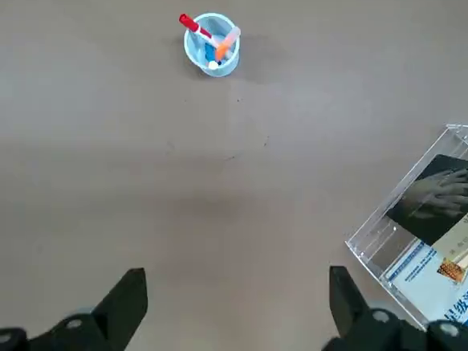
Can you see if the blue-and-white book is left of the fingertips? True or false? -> false
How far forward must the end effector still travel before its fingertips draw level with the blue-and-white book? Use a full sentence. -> In the pointing direction, the distance still to close between the jaws and the blue-and-white book is 25.8 centimeters.
